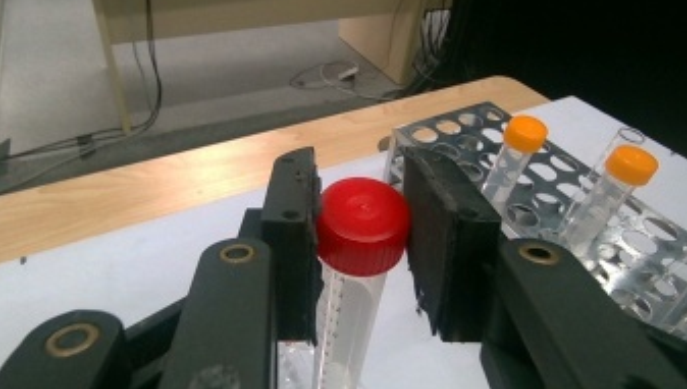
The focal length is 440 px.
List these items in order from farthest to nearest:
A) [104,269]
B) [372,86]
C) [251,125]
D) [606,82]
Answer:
[372,86]
[251,125]
[606,82]
[104,269]

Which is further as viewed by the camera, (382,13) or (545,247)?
(382,13)

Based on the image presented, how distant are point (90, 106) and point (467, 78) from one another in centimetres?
141.0

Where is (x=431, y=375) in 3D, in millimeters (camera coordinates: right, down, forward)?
(52, 108, 271)

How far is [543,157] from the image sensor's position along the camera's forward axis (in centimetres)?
32.1

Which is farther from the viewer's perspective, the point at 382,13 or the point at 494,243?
the point at 382,13

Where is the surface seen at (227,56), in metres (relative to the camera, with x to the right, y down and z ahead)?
(-0.560, -0.668, 2.075)

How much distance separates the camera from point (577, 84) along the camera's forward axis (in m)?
1.184

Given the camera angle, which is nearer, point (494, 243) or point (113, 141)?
point (494, 243)

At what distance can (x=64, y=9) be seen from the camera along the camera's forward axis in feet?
7.606

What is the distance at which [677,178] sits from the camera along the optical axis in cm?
45.2

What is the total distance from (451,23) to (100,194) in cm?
131.6

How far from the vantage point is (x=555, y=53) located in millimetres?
1225

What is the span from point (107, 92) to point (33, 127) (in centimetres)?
32.2

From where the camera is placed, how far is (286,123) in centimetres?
169.4

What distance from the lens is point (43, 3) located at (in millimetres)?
2357

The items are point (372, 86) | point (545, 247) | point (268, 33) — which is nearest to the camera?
point (545, 247)

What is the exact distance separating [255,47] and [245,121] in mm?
676

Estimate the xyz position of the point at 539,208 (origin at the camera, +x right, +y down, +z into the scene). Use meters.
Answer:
(0.120, 0.009, 0.281)

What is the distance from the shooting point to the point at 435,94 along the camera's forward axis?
22.58 inches

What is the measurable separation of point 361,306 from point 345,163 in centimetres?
31.0

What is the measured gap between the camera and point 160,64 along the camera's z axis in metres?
1.949

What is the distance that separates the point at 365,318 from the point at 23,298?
267 millimetres
